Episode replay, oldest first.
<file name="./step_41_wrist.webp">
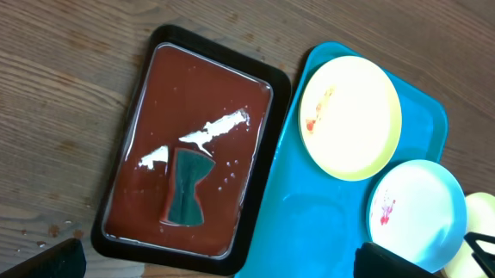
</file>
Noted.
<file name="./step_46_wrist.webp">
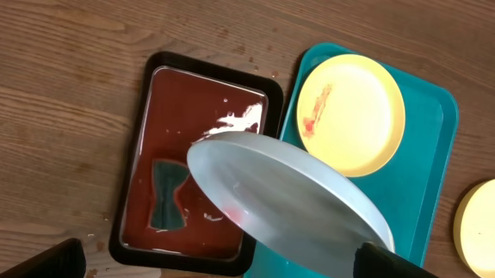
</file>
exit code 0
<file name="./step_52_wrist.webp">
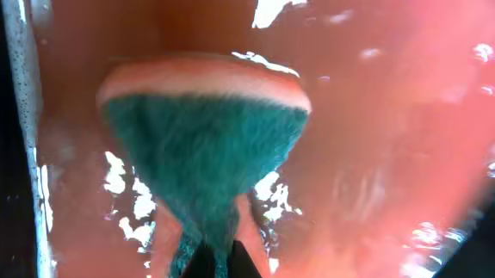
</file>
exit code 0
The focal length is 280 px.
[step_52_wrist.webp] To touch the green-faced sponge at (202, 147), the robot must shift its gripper 0.005 metres to the left, 0.036 metres up and 0.009 metres forward.
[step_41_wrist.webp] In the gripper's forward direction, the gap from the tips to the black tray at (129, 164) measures 0.231 metres.
